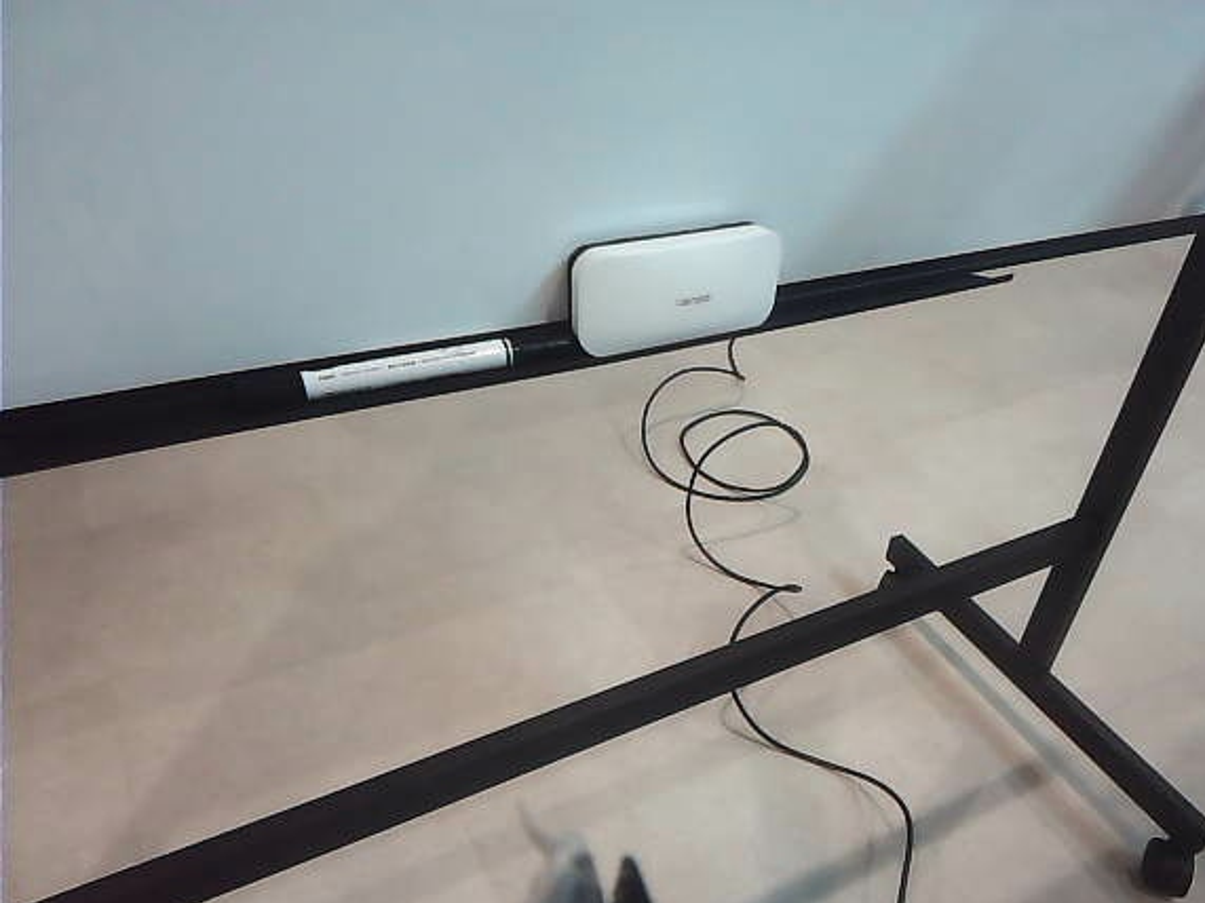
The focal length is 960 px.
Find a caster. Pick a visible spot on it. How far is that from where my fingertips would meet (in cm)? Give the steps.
Where the fingertips would meet: pixel (599, 892), depth ≈ 9.5 cm
Caster: pixel (1165, 861), depth ≈ 104.6 cm
Forward = object depth − fingertip depth = 104.6 − 9.5 = 95.1 cm
Right of the fingertips ≈ 52.2 cm
Down from the fingertips ≈ 34.6 cm
Distance = √(forward² + right² + down²) = √(95.1² + 52.2² + 34.6²) = 113.9 cm
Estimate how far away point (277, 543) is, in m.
1.391
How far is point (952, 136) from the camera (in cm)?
60.8
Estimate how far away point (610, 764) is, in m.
1.138
